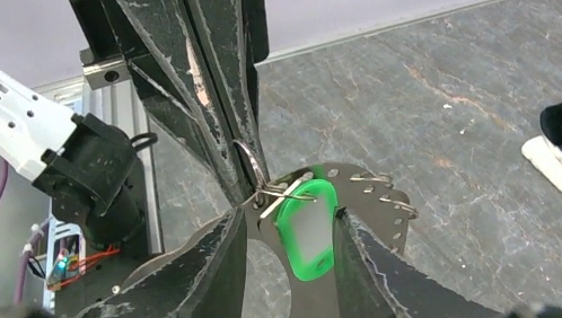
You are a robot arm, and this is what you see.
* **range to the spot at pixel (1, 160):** 66 centimeters.
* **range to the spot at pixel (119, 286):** 50 centimeters.
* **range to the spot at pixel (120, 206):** 51 centimeters.
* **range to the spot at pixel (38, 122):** 43 centimeters.
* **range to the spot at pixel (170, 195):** 59 centimeters.
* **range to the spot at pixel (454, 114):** 61 centimeters.
